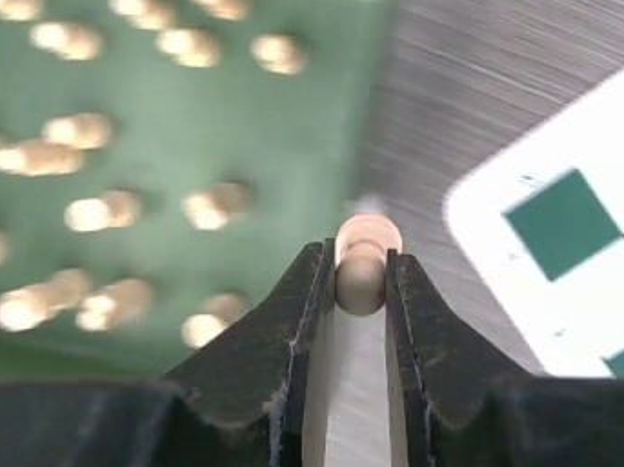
need distance pixel (588, 229) to pixel (291, 117)
Measure in metres. Answer in JSON.
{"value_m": 0.130}
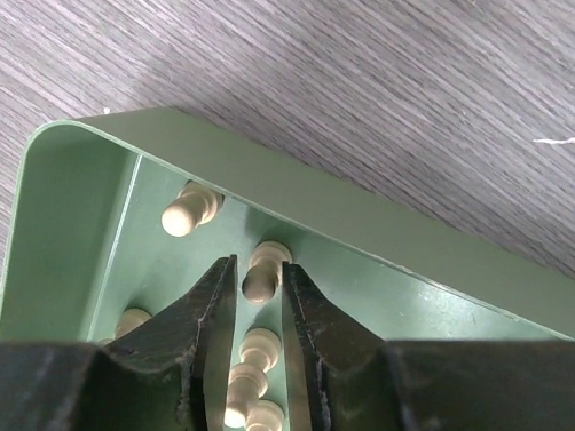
need distance pixel (369, 254) to pixel (509, 127)
Measure in metres. Answer in JSON.
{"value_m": 0.076}
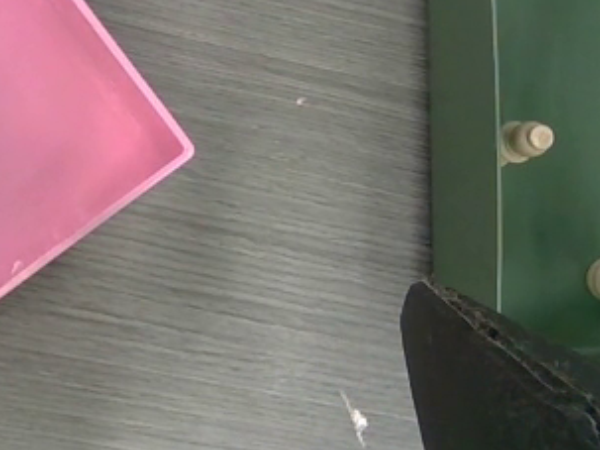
need distance pixel (428, 324) to pixel (549, 365)
Measure in metres. Answer in JSON.
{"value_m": 0.037}
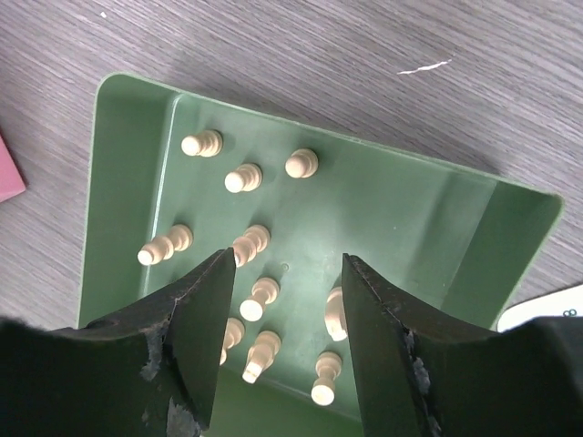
need distance pixel (379, 157) to pixel (80, 113)
Measure in metres. Answer in JSON.
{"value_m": 0.193}
